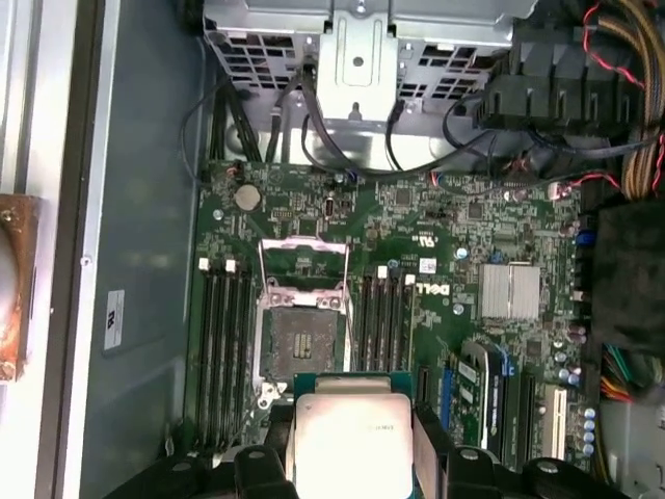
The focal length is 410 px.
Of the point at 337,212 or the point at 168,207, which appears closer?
the point at 168,207

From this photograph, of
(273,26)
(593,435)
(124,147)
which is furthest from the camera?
(593,435)

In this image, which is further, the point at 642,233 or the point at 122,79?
the point at 642,233

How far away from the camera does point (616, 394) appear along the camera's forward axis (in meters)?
0.294

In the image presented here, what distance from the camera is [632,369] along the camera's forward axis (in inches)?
11.13

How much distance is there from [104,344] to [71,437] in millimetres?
46

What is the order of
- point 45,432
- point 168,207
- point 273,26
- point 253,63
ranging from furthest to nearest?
1. point 253,63
2. point 168,207
3. point 273,26
4. point 45,432

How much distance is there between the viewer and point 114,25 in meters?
0.182

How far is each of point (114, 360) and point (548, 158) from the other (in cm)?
33.2

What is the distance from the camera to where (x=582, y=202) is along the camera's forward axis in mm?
324

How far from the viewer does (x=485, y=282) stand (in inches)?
12.41

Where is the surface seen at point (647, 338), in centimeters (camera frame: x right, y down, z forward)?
(19.3, 5.1, 24.8)

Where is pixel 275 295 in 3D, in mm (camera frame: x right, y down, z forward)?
(-42, 32, 319)

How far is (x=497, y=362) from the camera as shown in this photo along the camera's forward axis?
0.843 feet

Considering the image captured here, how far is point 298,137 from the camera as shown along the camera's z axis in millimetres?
345

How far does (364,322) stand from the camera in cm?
32.0

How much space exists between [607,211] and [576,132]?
6.3 cm

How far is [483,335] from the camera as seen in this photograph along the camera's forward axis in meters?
0.323

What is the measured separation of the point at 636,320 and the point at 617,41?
174mm

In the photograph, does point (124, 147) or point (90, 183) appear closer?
point (90, 183)

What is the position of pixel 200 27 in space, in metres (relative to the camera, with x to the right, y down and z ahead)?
(-0.090, -0.156, 0.282)

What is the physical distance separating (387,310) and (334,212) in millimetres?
87

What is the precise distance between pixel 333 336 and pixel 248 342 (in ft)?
0.217
